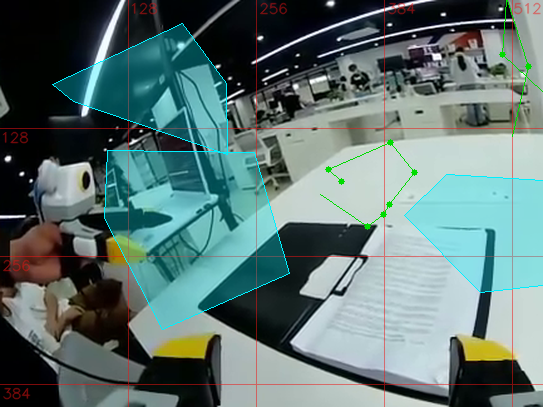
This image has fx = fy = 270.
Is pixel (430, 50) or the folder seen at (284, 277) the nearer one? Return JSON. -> {"value": "folder seen at (284, 277)"}
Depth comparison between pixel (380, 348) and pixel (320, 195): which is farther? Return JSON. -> {"value": "pixel (320, 195)"}
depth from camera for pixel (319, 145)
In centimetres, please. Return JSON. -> {"value_cm": 280.2}
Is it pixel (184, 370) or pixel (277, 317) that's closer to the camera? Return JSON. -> {"value": "pixel (184, 370)"}
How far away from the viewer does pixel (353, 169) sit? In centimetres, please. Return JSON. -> {"value_cm": 90.5}
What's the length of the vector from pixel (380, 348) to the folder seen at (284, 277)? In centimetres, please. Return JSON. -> {"value_cm": 25.5}
